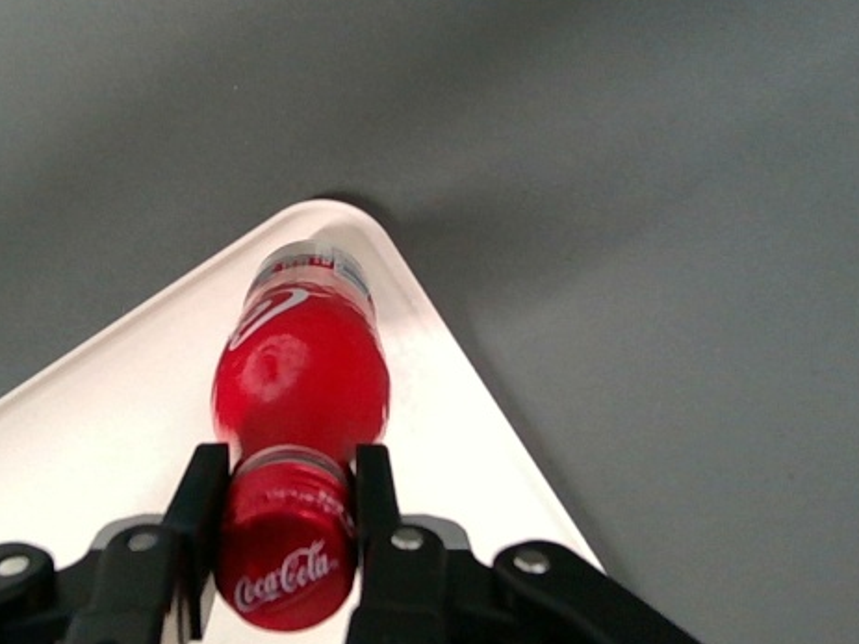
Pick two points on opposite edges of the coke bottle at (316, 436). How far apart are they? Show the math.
Actual size ≈ 3.7 cm
Opposite edges: (219, 436), (379, 436)
Size in the image = 379 − 219 = 160 px
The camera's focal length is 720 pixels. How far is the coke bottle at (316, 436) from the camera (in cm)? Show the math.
Distance from the camera = focal length × actual size / size in the image = 720 × 3.7 / 160 = 16.6 cm
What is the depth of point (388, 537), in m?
0.11
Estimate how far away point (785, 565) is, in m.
0.31
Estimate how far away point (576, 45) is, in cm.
30.2
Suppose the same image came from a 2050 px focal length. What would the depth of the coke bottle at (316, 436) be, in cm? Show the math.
Distance from the camera = focal length × actual size / size in the image = 2050 × 3.7 / 160 = 47.4 cm
